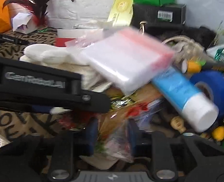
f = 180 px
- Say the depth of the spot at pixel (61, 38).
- 34.1 centimetres.
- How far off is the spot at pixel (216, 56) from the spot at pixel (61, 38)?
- 29.3 centimetres.
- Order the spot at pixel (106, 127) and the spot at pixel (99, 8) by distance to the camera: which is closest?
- The spot at pixel (106, 127).
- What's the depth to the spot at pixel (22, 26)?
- 57.1 centimetres.
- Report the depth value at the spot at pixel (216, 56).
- 26.0 centimetres.
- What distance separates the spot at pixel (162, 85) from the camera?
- 20.0 centimetres.
